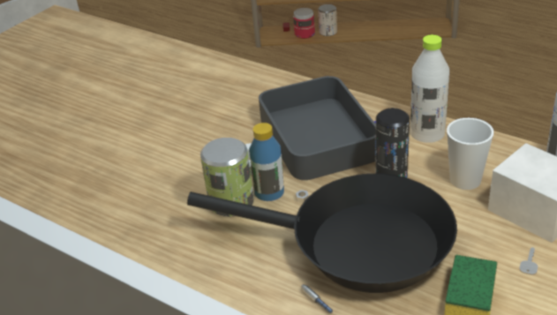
The real-world distance between the spot at pixel [387, 267] and the cup seen at [468, 154] is approximately 9.0 in.
In this image, the depth of the sponge seen at [470, 289] is roughly 39.6 in.
Measured in 3D, the distance from the sponge seen at [470, 289] to the can seen at [227, 170] is 15.8 in.
